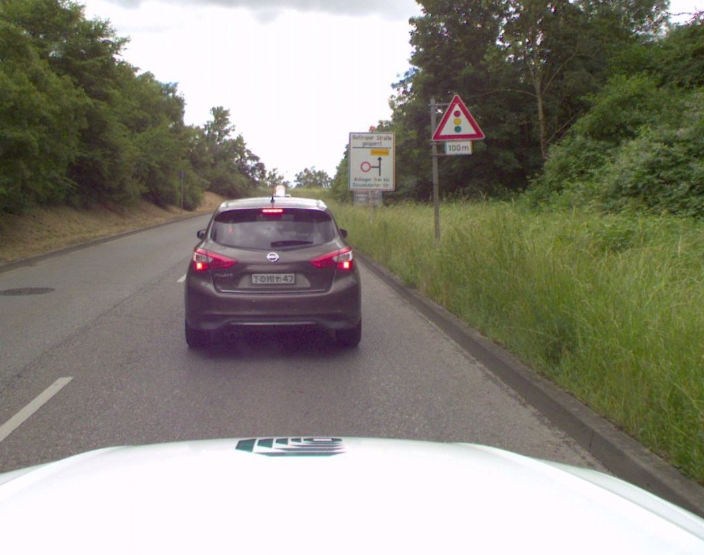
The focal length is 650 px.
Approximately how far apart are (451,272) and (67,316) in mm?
4941

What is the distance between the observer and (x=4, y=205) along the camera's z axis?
18624 mm

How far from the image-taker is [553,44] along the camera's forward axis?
29819 millimetres

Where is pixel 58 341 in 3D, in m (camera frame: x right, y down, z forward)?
(-3.15, 0.67, 6.76)

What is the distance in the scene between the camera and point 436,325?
25.6 ft

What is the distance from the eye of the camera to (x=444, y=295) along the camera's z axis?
327 inches

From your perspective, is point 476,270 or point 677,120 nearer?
point 476,270

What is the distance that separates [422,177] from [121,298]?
1033 inches

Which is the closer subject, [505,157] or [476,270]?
[476,270]

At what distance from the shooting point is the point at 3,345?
6498 millimetres

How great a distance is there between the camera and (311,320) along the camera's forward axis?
6135mm

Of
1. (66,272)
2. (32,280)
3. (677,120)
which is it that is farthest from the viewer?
(677,120)

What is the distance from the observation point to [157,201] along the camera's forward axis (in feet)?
135

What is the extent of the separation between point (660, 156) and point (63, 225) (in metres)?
18.2

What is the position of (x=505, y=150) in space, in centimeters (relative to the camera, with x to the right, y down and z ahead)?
(680, -581, 3018)

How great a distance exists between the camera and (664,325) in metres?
4.94

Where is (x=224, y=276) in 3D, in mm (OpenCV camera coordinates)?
(-1234, -16, 6102)

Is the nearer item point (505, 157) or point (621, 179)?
point (621, 179)

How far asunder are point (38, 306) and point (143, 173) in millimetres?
25133

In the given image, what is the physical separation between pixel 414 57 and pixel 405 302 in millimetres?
24035

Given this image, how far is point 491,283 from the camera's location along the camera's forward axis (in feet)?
23.1

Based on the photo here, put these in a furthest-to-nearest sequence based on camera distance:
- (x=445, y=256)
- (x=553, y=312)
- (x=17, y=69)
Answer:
(x=17, y=69) > (x=445, y=256) > (x=553, y=312)

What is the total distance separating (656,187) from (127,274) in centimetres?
1172
